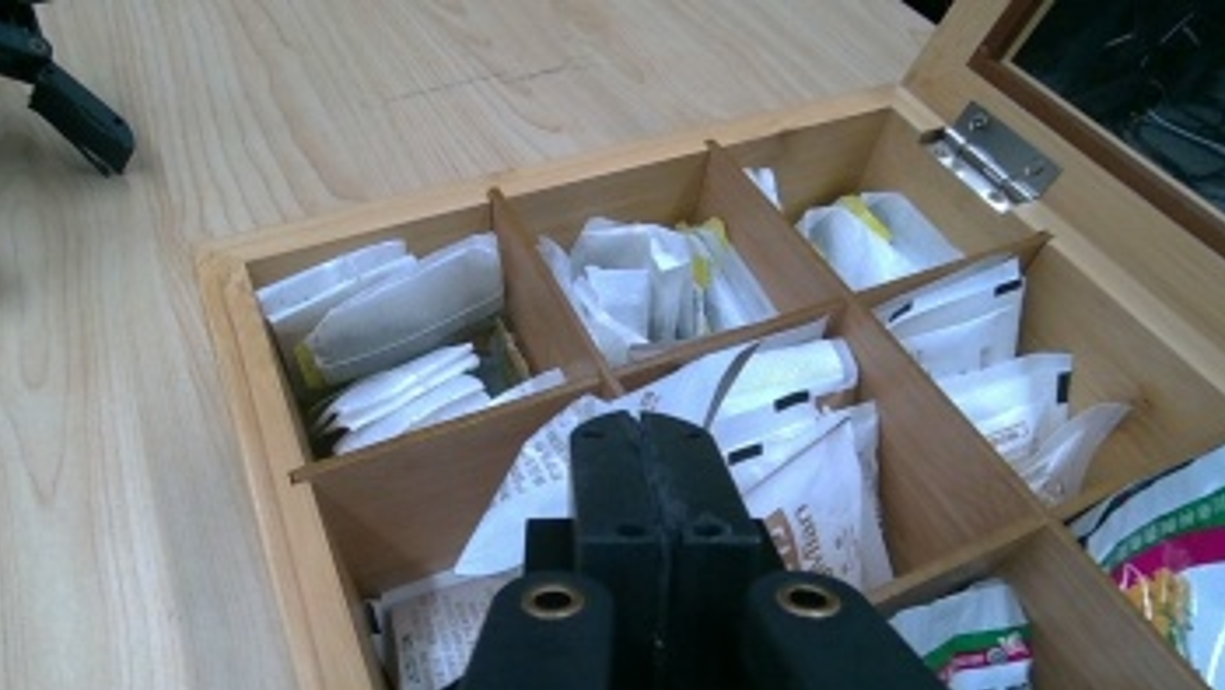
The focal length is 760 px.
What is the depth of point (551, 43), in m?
0.40
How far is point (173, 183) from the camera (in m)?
0.32
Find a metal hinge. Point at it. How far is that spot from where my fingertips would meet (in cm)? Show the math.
Where the fingertips would meet: at (632, 464), depth ~ 11.2 cm
Metal hinge: at (978, 148), depth ~ 23.6 cm
Forward = object depth - fingertip depth = 23.6 - 11.2 = 12.4 cm
Right of the fingertips ~ 11.8 cm
Down from the fingertips ~ -9.1 cm
Straight-line distance = sqrt(forward**2 + right**2 + down**2) = sqrt(12.4**2 + 11.8**2 + (-9.1)**2) = 19.4 cm
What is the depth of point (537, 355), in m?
0.21
